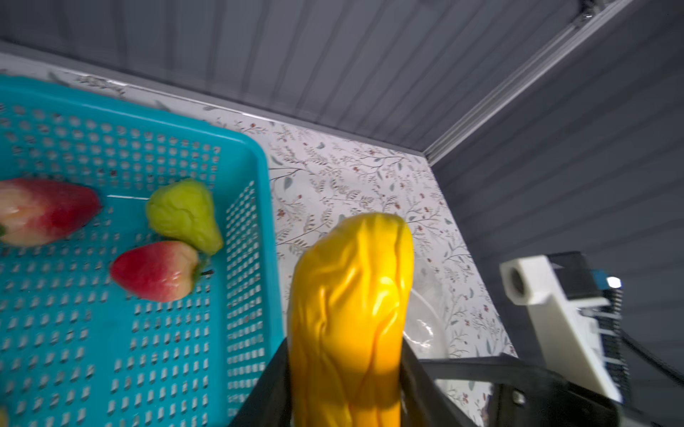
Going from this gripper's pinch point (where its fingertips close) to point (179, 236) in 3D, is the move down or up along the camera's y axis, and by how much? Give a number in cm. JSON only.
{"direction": "up", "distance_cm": 2.7}

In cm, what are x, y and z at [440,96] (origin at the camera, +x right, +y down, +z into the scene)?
(24.5, -27.4, 60.1)

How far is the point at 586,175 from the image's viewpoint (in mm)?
505

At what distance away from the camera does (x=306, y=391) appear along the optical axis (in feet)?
0.237

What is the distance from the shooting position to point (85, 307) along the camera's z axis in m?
0.228

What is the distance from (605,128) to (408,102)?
397 millimetres

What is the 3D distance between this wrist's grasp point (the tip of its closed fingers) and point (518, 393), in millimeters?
139

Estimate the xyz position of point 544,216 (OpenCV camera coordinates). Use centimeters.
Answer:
(47.6, 0.7, 56.2)

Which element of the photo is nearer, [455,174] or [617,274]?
[617,274]

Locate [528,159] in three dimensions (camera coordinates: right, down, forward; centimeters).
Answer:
(45.9, -12.4, 59.1)

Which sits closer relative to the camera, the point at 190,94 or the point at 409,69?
the point at 190,94

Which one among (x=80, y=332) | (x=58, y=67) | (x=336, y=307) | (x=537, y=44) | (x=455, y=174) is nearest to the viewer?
(x=336, y=307)

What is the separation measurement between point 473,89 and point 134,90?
700 mm

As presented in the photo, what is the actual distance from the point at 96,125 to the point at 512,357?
0.406 m

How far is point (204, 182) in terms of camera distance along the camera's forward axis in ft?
1.018

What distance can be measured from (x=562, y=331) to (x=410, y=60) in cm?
49.4

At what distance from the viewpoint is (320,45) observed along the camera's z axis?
16.52 inches

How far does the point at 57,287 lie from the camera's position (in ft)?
0.738

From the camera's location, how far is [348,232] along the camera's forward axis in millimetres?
81

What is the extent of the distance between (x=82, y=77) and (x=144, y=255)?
28.2cm

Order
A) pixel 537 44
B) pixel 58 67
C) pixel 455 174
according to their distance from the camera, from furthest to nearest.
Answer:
pixel 455 174
pixel 537 44
pixel 58 67

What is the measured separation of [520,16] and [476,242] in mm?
492

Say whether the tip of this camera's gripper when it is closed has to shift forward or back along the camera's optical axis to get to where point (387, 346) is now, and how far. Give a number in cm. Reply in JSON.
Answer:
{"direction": "back", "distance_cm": 2.2}

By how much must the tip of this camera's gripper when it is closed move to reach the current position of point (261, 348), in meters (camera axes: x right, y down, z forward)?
(-0.072, 0.063, 0.122)

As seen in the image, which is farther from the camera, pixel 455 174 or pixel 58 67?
pixel 455 174

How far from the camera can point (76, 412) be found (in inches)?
7.84

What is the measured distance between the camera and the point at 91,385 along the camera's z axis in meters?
0.209
